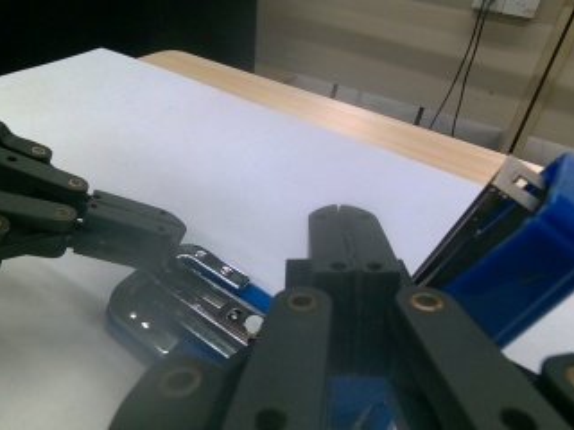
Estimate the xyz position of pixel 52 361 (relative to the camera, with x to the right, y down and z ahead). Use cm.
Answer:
(-10.1, 6.3, 17.2)

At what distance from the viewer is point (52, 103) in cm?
36.1

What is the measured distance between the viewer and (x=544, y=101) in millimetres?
1159

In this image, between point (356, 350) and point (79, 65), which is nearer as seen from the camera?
point (356, 350)

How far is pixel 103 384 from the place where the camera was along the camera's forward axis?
0.538ft

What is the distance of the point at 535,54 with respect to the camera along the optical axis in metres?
1.11

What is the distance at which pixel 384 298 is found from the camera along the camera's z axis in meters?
0.08

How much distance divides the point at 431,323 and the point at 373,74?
1.44 meters

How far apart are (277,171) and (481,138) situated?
1.25 metres

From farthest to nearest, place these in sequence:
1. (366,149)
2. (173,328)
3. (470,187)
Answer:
1. (366,149)
2. (470,187)
3. (173,328)

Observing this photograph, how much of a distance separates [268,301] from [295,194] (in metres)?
0.10

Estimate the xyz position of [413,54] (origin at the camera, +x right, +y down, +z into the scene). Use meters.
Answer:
(0.419, -0.532, 1.267)

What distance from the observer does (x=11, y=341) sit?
0.586 ft

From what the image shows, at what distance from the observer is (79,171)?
281 millimetres

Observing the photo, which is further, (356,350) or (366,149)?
(366,149)

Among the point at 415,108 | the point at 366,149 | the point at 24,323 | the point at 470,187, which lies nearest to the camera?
the point at 24,323

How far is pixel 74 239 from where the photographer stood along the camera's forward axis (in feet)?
0.50

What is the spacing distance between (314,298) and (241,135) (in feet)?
0.89

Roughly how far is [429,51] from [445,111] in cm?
21.3

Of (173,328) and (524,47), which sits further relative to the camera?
(524,47)

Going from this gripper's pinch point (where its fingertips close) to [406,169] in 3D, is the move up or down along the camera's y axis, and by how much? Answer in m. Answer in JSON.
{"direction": "up", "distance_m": 0.041}

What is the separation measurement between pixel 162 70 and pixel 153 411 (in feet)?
1.41

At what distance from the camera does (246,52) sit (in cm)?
122.0

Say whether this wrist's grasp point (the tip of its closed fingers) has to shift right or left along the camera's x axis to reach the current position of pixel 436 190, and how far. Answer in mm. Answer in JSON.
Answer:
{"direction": "right", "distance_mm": 93}

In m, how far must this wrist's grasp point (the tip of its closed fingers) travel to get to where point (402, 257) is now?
0.12

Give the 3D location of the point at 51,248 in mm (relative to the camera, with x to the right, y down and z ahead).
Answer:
(-86, 12, 145)

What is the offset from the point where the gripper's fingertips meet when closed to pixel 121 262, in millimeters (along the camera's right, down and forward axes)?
(-84, 14, 56)
